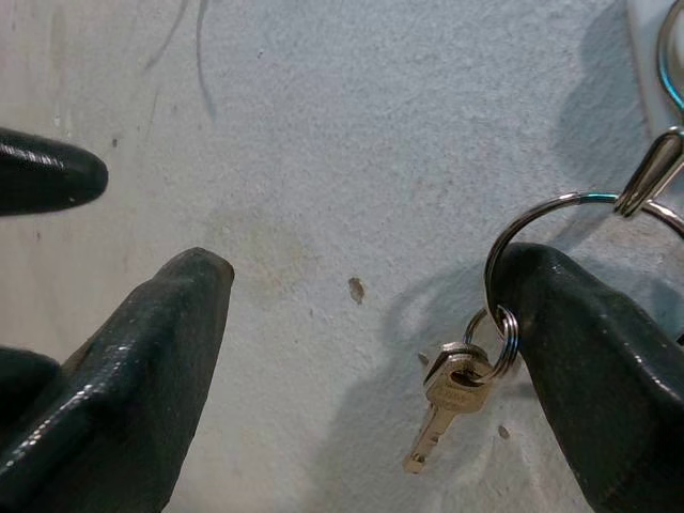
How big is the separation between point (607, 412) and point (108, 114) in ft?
1.052

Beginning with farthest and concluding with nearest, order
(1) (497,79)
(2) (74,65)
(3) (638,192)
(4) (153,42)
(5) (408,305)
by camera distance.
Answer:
(2) (74,65) > (4) (153,42) > (5) (408,305) > (1) (497,79) > (3) (638,192)

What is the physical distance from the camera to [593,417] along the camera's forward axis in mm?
68

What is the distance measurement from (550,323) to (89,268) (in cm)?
34.0

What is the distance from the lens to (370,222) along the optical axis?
0.143 meters

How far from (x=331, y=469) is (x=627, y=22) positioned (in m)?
0.165

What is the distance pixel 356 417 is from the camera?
154mm

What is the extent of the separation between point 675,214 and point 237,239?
15.9cm

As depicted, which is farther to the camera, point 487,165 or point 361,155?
point 361,155

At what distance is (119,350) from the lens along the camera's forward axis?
6.0 centimetres

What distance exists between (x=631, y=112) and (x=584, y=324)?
0.052m

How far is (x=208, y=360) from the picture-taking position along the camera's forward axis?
0.273ft

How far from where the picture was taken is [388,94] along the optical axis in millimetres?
134

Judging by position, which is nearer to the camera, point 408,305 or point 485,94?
point 485,94

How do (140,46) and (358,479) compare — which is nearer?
(358,479)

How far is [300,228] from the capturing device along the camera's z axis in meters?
0.167

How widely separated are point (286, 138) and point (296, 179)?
1.7cm

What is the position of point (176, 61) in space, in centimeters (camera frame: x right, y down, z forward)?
(-8.6, -10.0, 22.4)

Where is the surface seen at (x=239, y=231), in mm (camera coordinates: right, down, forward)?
(-46, -10, 194)

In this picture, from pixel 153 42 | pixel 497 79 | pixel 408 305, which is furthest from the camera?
pixel 153 42

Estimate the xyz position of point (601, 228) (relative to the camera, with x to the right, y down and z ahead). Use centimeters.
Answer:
(5.8, -0.6, 9.6)

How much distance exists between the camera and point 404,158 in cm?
13.2

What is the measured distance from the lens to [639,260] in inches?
3.57
